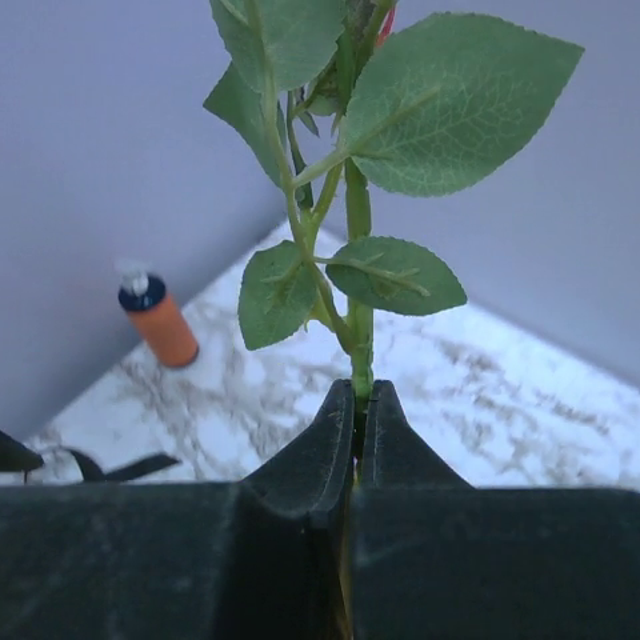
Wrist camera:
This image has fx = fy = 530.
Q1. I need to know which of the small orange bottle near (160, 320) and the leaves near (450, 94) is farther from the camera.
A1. small orange bottle

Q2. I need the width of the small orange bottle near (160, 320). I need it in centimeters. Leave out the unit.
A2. 5.3

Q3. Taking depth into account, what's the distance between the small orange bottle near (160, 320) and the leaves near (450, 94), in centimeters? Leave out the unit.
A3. 60.3

